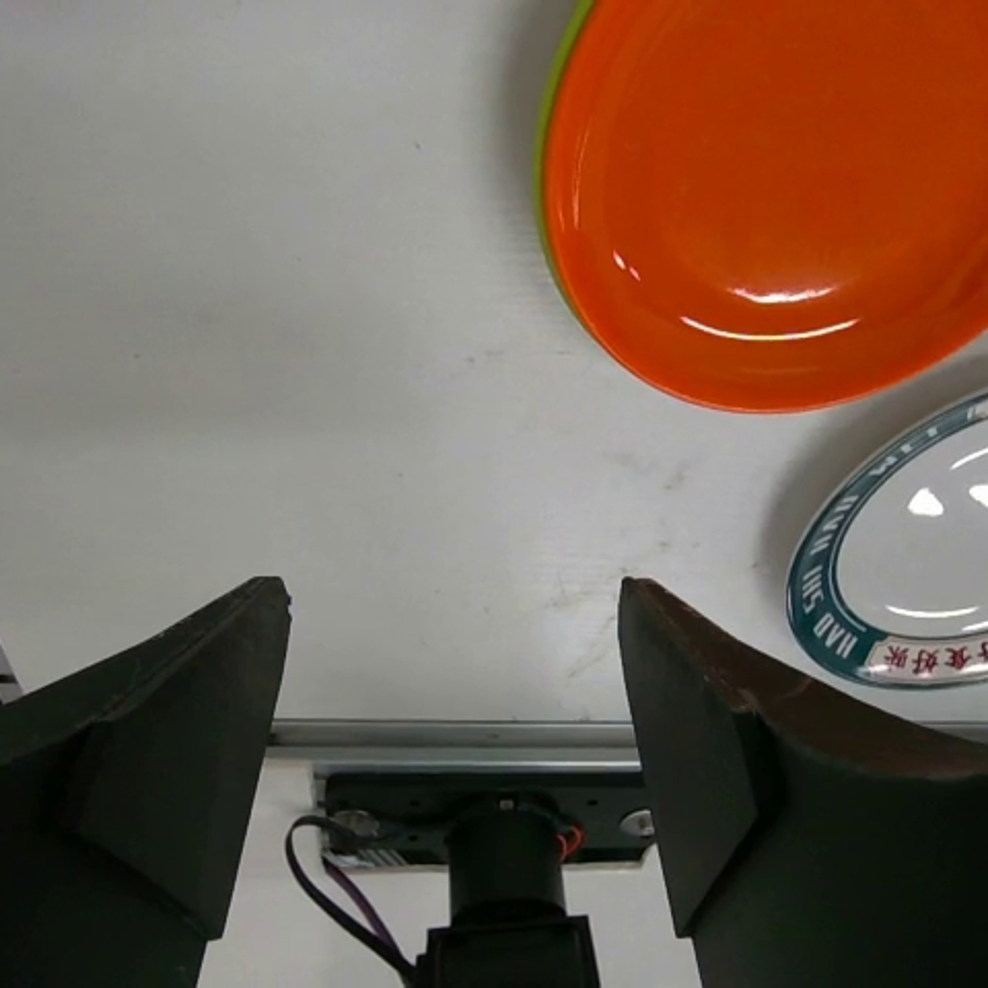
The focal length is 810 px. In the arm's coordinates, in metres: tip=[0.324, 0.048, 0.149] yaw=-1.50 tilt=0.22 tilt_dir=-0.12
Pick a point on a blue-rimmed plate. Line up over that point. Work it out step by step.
Blue-rimmed plate: pixel (970, 560)
Spot straight below the gripper: (442, 292)
Error right in the image: about 0.225 m
Error up in the image: about -0.132 m
Image right, in the arm's axes = (cos(yaw), sin(yaw)) = (cos(-1.50), sin(-1.50)) = (0.071, -0.997)
Image up, in the arm's axes = (-sin(yaw), cos(yaw)) = (0.997, 0.071)
Move = error right * image right + error up * image up = 0.225 * (0.071, -0.997) + (-0.132) * (0.997, 0.071) = (-0.116, -0.234) m
Goal = tip + move = (0.324, 0.048) + (-0.116, -0.234) = (0.208, -0.186) m
Length of the move = sqrt((-0.116)^2 + (-0.234)^2) = 0.261 m
Lined up to begin with (within 0.02 m)? 0.261 >= 0.02, so no
